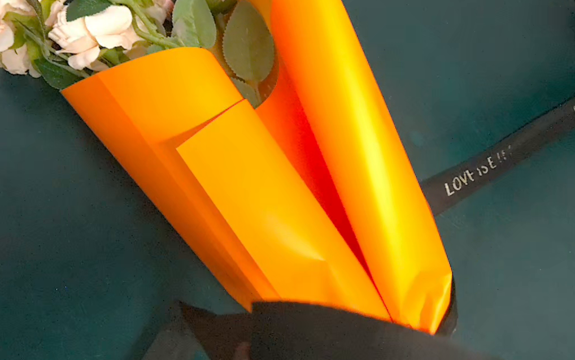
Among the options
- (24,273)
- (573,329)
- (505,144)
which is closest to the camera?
(24,273)

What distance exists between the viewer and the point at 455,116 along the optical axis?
0.37m

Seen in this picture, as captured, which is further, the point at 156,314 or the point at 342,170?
the point at 156,314

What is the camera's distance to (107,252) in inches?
9.72

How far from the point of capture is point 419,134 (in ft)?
1.16

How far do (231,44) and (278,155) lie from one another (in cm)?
13.7

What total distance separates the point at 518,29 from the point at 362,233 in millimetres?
364

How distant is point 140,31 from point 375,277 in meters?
0.23

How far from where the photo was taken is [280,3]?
20.2 centimetres

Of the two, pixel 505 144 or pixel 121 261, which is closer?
pixel 121 261

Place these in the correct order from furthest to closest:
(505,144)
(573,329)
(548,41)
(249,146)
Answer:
(548,41), (505,144), (573,329), (249,146)

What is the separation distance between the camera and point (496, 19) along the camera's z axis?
1.449ft

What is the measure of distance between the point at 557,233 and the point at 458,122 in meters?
0.12

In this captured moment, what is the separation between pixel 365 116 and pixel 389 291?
9.2 centimetres

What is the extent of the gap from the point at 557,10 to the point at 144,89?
50.8cm

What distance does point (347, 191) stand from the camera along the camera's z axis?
0.22 m

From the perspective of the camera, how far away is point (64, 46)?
0.24m

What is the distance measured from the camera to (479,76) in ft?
1.31

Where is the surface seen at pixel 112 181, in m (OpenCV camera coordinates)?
(-0.127, 0.001, 0.264)

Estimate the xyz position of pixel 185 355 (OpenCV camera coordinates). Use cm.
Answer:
(-6.5, 10.2, 24.0)

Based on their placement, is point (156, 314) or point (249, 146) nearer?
point (249, 146)

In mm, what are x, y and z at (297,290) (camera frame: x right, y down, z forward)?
(4, 53, 203)

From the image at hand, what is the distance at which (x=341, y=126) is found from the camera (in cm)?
20.9
